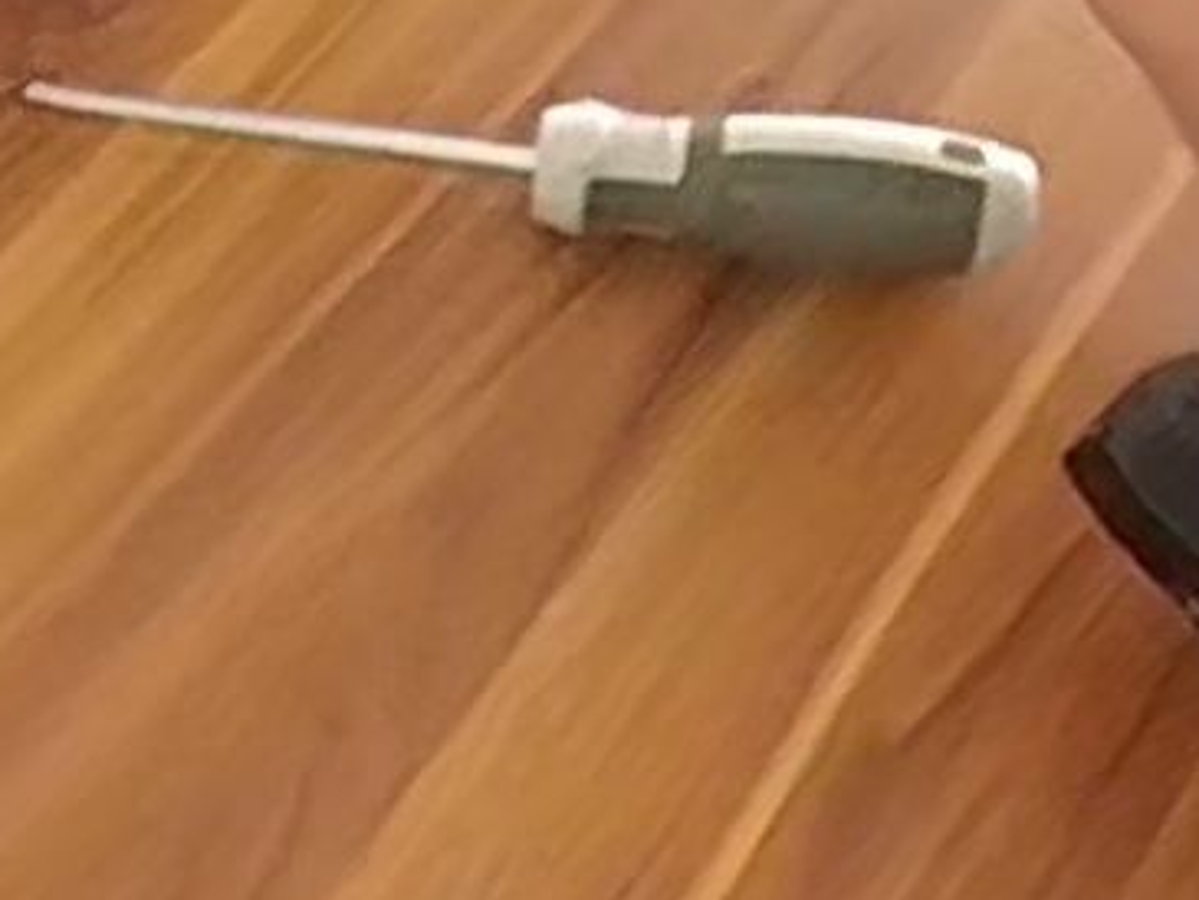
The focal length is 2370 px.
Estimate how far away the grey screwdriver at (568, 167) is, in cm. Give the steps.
Edges: (25, 102), (1040, 186)
Physical size parallel to the image plane: about 18.3 cm
Apparent size = sqrt((1040 - 25)^2 + (186 - 102)^2) = 1018 px
Distance = focal length * physical size / apparent size = 2370 * 18.3 / 1018 = 42.6 cm
